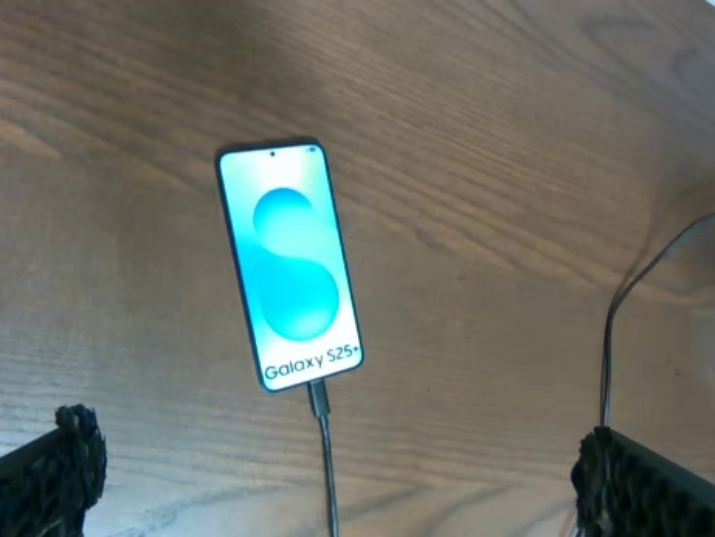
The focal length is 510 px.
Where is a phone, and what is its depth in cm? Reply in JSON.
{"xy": [276, 188], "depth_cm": 32.8}
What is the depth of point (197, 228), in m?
0.315
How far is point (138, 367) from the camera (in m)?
0.298
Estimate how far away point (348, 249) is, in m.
0.359
